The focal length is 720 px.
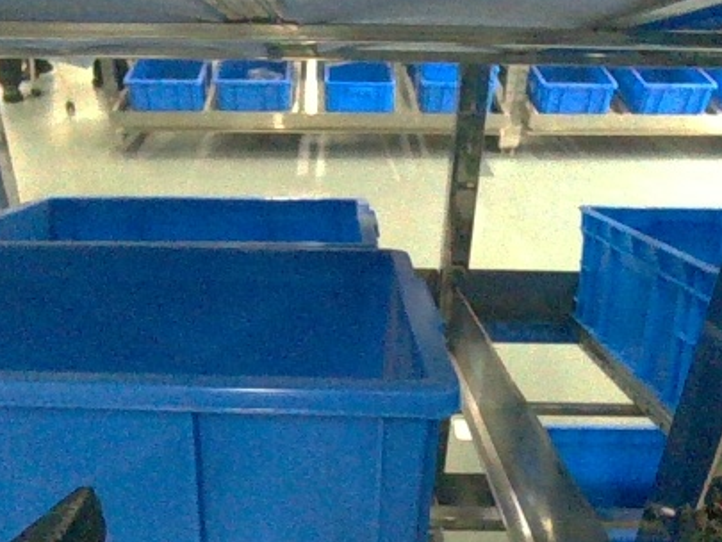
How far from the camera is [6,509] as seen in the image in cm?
38.3

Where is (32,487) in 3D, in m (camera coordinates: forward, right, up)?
(0.378, -0.178, -0.118)

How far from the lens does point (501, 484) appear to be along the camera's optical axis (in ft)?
2.085

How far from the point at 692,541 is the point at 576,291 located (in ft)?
3.211

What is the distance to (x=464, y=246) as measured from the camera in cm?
103.7

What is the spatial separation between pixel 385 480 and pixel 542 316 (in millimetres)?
706

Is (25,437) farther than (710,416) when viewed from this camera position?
Yes

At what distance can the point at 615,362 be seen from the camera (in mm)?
891

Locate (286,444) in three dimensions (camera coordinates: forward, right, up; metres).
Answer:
(0.366, -0.039, -0.090)

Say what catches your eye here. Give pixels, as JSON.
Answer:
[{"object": "separate blue crate", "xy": [95, 405]}]

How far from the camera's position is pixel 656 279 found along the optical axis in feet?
2.531

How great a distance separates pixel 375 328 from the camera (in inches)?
26.58

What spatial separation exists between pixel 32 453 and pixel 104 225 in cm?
69.6

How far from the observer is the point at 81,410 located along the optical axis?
360 millimetres

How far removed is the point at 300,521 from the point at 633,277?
1.940 ft

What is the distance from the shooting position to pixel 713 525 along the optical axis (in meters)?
0.095
